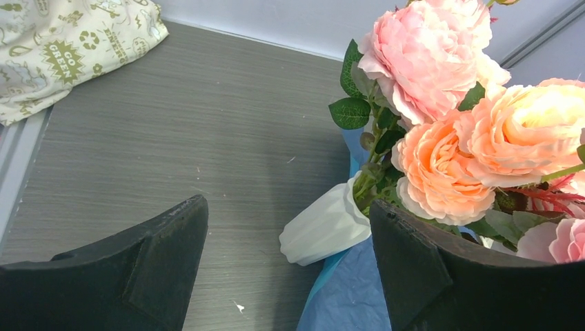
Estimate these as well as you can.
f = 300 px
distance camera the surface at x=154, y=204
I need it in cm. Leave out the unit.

48.8

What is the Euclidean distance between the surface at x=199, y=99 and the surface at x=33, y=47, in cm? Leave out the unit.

26.5

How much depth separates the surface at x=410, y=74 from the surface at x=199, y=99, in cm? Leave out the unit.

43.8

